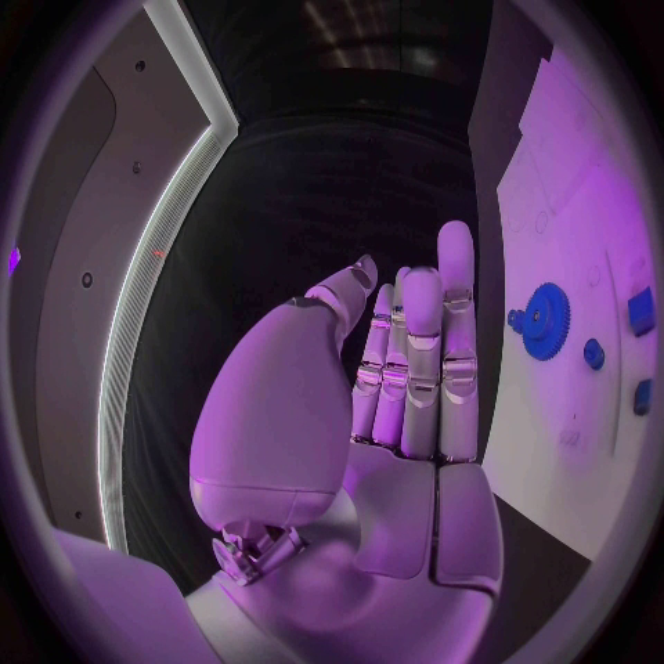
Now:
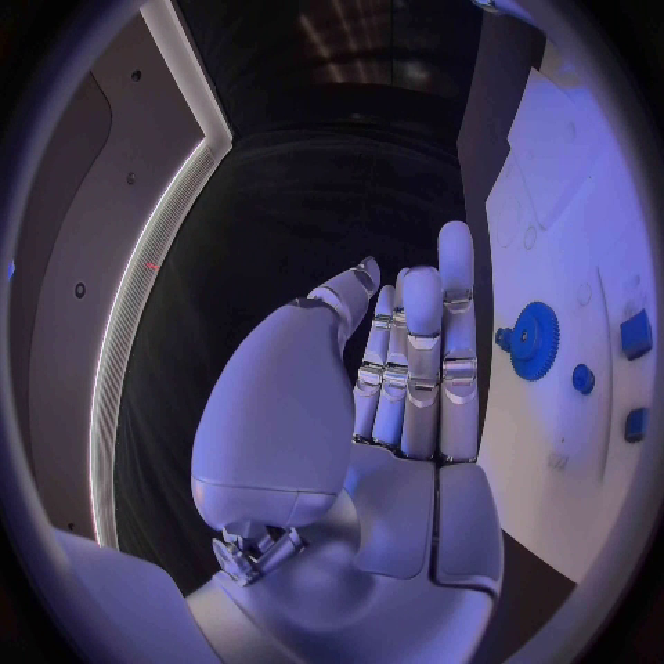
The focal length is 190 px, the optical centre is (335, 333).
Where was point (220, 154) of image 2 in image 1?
[226, 141]
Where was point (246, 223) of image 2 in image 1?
[254, 208]
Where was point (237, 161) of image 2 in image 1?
[243, 147]
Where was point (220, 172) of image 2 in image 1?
[226, 159]
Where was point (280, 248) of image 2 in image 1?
[288, 232]
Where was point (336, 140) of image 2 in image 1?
[344, 125]
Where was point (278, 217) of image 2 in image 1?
[286, 202]
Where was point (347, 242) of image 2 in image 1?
[357, 227]
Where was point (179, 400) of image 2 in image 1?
[187, 385]
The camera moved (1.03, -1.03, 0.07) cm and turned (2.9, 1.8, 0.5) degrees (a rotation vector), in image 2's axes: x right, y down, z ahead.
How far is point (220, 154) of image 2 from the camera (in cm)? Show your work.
Match in image 1: (226, 141)
Lens distortion: too large to triangulate
Depth ≈ 110.3 cm
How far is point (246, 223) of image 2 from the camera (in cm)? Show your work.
Match in image 1: (254, 208)
Lens distortion: too large to triangulate
Depth ≈ 83.1 cm
